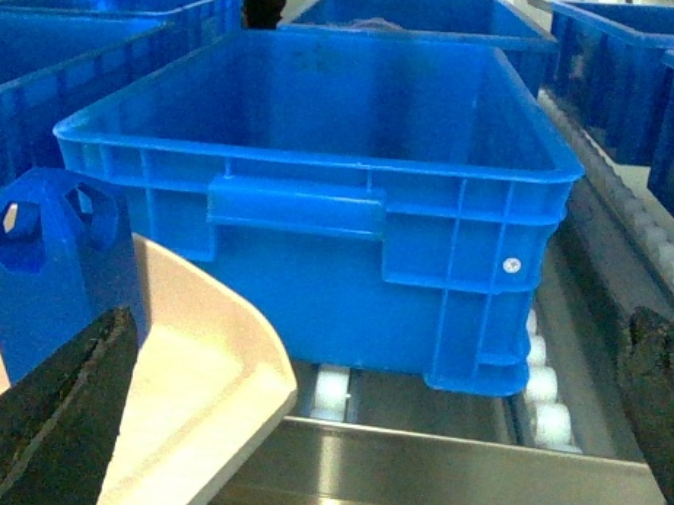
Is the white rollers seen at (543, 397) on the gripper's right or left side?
right
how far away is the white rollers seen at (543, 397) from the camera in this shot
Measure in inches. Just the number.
15.8
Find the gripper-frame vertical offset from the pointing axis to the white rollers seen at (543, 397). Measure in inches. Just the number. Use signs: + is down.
9.8
